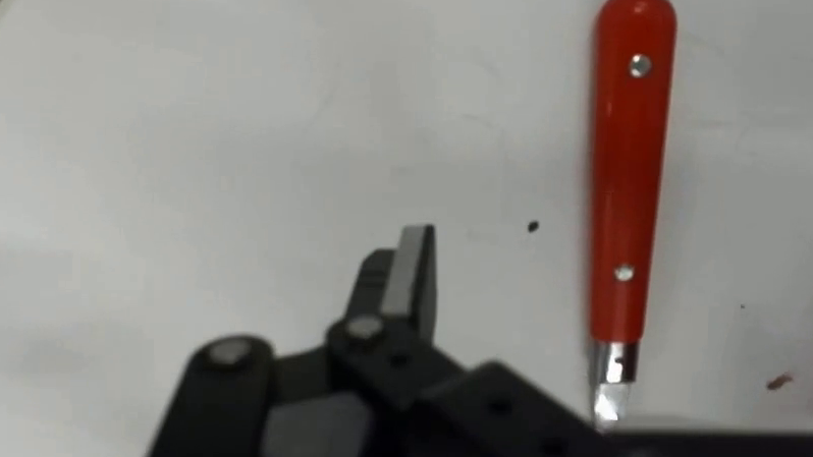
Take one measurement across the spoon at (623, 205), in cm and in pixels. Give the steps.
Actual size: about 1.6 cm
Edges: (589, 203), (657, 208)
Size in pixels = sqrt((657 - 589)^2 + (208 - 203)^2) = 68 px
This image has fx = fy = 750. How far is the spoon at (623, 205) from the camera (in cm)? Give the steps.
Distance from the camera = focal length * actual size / size in pixels = 750 * 1.6 / 68 = 17.6 cm
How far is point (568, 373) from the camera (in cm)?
20.0
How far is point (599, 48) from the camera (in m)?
0.169
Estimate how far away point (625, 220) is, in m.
0.178
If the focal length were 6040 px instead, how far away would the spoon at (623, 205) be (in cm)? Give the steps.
Distance from the camera = focal length * actual size / size in pixels = 6040 * 1.6 / 68 = 142.1 cm
